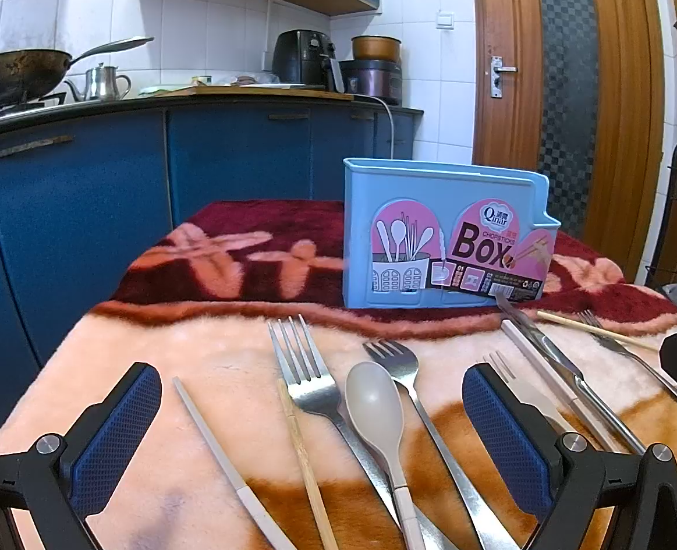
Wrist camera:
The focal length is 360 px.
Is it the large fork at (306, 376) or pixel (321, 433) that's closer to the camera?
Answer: Pixel (321, 433)
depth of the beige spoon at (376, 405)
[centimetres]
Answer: 17.1 cm
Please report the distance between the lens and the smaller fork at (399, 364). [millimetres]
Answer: 200 mm
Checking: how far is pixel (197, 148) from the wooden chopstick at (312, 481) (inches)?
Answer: 29.1 in
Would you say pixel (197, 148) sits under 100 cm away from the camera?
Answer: Yes
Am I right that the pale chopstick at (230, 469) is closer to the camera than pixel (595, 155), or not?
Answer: Yes
